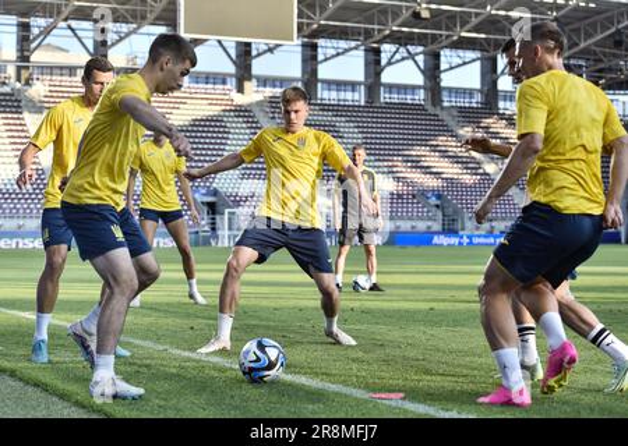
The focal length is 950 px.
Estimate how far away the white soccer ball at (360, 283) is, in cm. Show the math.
Edges: (352, 283), (371, 283)
Actual span ≈ 30.3 cm
Span in the image = 371 − 352 = 19 px
Distance from the camera = focal length × actual span / span in the image = 950 × 30.3 / 19 = 1515.0 cm
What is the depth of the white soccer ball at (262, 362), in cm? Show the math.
Edges: (238, 360), (286, 360)
Actual span ≈ 30.7 cm
Span in the image = 286 − 238 = 48 px
Distance from the camera = focal length × actual span / span in the image = 950 × 30.7 / 48 = 607.6 cm
